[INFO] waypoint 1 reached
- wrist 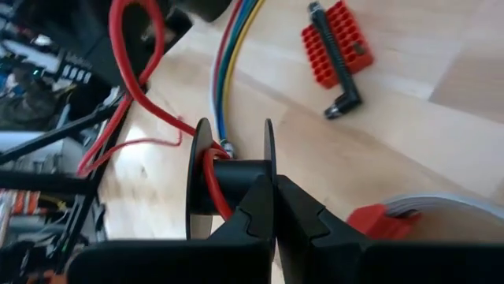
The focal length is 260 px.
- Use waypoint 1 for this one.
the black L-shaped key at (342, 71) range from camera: 19.9 centimetres
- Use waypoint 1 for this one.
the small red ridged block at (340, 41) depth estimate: 20.8 centimetres
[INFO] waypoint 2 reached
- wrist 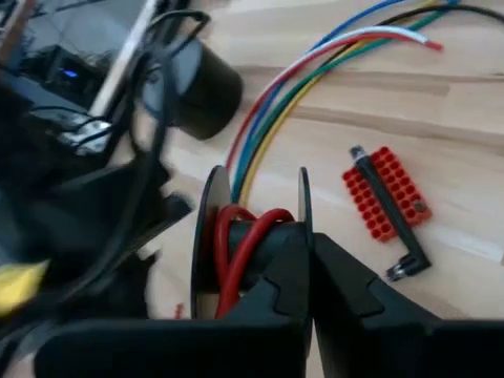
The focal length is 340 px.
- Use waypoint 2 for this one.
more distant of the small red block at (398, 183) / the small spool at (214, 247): the small red block
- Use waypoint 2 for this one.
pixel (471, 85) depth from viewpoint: 25.0 centimetres
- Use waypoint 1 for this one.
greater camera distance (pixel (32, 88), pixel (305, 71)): pixel (32, 88)
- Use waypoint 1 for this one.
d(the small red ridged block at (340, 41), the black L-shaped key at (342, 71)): 2.9 centimetres
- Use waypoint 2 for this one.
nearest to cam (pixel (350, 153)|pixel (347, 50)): pixel (350, 153)
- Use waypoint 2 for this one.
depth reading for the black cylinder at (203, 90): 38.5 centimetres
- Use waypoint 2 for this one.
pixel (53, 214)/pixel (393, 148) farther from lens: pixel (393, 148)
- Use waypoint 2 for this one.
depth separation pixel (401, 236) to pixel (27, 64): 201.1 centimetres
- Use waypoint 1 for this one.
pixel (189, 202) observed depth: 10.8 centimetres
